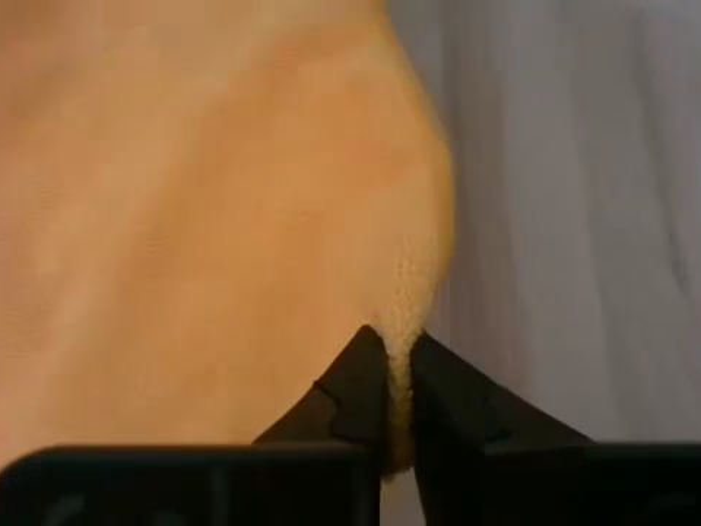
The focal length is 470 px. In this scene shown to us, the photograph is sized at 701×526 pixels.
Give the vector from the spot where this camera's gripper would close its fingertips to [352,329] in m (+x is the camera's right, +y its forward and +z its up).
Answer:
(-0.009, 0.028, 0.001)

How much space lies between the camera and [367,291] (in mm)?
140

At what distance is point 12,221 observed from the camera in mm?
163

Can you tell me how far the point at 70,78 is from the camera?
17.9 cm

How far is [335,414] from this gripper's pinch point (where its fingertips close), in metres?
0.05

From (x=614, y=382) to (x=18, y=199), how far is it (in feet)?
0.67

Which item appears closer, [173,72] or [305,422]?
[305,422]

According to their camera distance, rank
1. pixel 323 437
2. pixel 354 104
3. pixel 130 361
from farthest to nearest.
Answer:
1. pixel 354 104
2. pixel 130 361
3. pixel 323 437

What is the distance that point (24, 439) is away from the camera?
13.8 cm

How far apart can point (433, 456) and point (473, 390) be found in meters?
0.01

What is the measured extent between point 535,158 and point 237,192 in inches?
4.03

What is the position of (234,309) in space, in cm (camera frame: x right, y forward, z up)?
(-3.6, 14.5, -1.4)

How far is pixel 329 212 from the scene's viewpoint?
0.496 feet

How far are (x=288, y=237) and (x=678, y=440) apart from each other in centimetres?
12.5

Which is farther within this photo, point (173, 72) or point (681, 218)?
point (173, 72)

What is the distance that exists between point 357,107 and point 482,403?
122 millimetres

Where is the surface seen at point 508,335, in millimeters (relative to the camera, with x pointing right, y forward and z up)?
(47, 141, -22)

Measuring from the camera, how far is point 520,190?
15.8 cm

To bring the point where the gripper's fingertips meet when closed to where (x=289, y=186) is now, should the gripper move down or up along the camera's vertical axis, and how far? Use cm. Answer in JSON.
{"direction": "up", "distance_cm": 4.5}

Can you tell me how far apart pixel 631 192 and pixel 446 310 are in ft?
0.24

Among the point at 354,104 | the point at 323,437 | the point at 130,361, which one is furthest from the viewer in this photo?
the point at 354,104

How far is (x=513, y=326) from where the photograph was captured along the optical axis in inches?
5.60

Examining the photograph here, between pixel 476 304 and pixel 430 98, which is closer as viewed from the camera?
pixel 476 304

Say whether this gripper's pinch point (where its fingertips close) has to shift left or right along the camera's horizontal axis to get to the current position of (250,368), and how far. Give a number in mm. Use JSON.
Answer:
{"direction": "left", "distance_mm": 39}

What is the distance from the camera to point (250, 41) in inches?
6.88

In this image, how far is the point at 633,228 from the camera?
0.15 meters

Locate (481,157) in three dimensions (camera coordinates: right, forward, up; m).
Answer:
(0.045, 0.164, 0.037)
